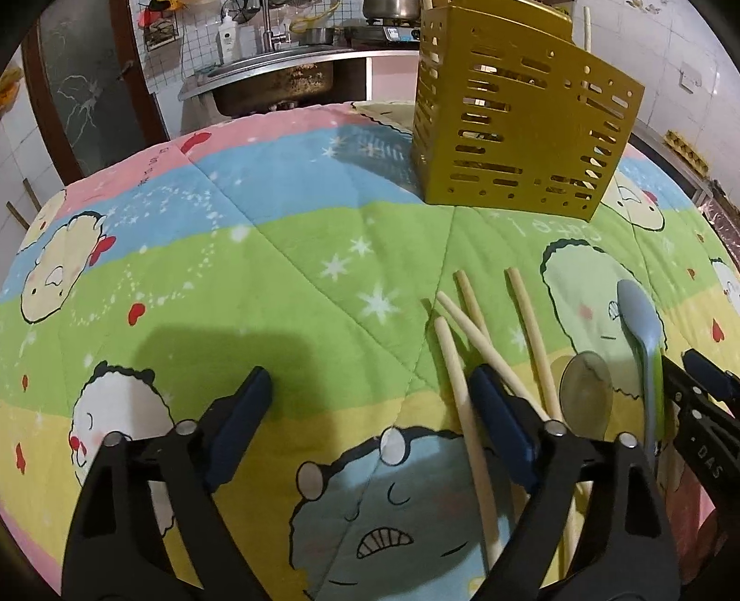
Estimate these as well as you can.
- Please report the distance between the lens and point (x=398, y=469). In cm, please. Tell me briefly.
- Close to 9.4 cm.
- Please report the distance between the lens and point (x=258, y=285). In cm, please. Tell me briefly.
- Close to 14.0 cm.
- Please report the distance between the lens and point (x=470, y=259). In cm, please. Tell me briefly.
- Close to 15.0 cm.
- Please report the distance between the lens and point (x=569, y=371). In cm, please. Tell me briefly.
- Close to 11.0 cm.
